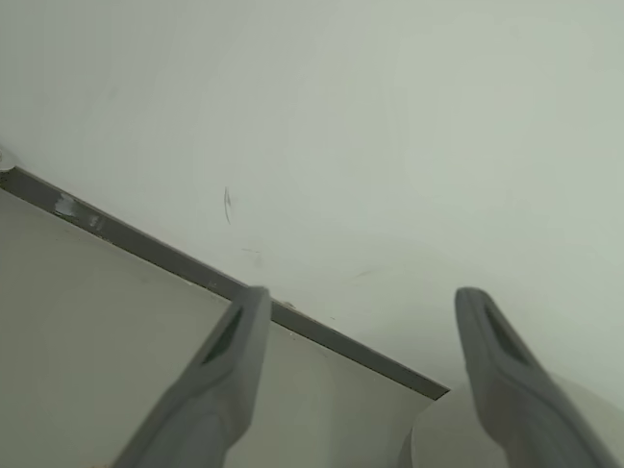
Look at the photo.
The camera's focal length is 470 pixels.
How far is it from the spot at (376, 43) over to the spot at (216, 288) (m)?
I get 0.50m.
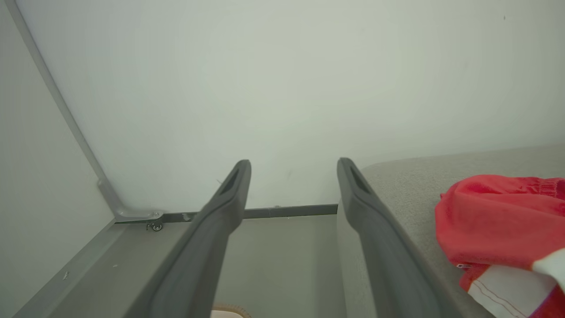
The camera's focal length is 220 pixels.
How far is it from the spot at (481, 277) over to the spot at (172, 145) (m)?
I get 0.87m.
